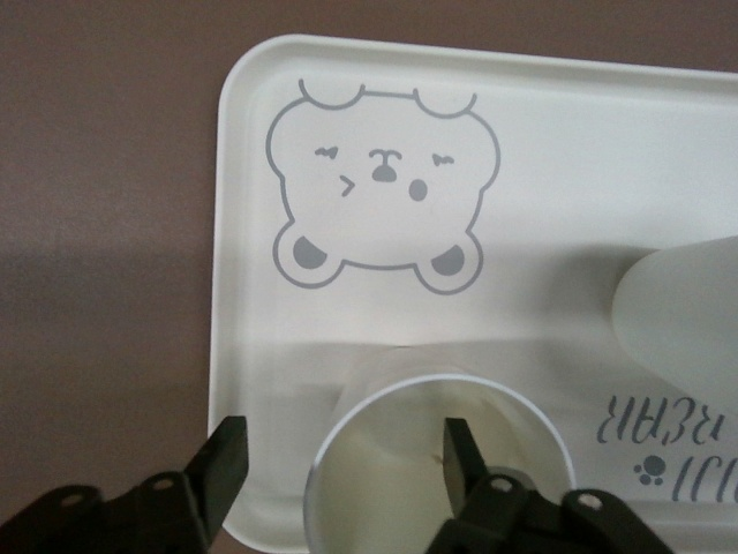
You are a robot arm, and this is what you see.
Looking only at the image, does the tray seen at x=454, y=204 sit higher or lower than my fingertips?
Higher.
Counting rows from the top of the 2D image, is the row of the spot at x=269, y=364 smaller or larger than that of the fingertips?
Smaller.
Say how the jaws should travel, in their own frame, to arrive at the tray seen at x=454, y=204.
Right by 0.047 m; up by 0.093 m; forward by 0.044 m.
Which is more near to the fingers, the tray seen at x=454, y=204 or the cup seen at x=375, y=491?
The cup.
